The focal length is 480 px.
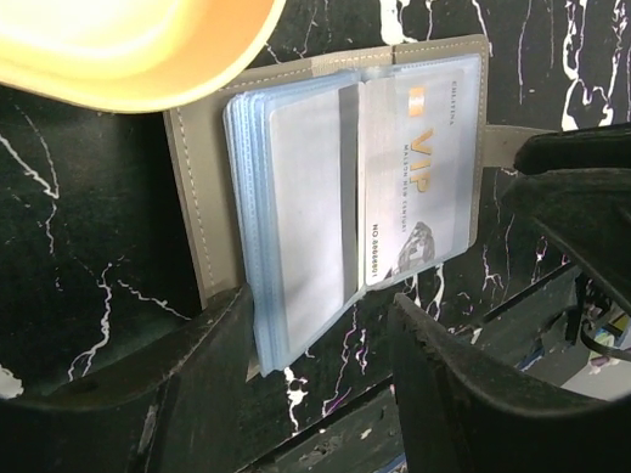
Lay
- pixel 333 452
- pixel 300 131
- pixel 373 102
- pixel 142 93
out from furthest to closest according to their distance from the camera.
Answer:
1. pixel 333 452
2. pixel 373 102
3. pixel 300 131
4. pixel 142 93

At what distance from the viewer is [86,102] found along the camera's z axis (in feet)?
0.30

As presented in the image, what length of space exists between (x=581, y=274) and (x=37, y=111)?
37.9 cm

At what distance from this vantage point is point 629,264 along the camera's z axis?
0.514 ft

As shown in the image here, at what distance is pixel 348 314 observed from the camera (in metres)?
0.22

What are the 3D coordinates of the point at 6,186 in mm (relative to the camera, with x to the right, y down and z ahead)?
(-82, -13, 127)

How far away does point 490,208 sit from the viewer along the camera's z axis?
26.2 centimetres

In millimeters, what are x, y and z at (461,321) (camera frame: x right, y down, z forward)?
(88, 51, 283)

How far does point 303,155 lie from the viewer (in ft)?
0.48

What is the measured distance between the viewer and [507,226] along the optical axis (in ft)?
0.92

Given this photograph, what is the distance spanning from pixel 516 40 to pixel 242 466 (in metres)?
0.24

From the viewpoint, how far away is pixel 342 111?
159 millimetres

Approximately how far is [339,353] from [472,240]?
0.296 ft

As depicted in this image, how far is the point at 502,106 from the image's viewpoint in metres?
0.24

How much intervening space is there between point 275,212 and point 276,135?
23 mm

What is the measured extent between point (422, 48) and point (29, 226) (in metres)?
0.15

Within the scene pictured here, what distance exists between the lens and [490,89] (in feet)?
0.76

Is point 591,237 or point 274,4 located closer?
point 274,4

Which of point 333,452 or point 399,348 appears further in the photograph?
point 333,452

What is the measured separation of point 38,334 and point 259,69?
0.346 feet

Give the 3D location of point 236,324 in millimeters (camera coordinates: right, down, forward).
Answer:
(-20, 22, 122)

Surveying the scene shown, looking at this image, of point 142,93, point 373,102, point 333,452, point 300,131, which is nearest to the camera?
point 142,93

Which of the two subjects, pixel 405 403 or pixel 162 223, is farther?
pixel 162 223
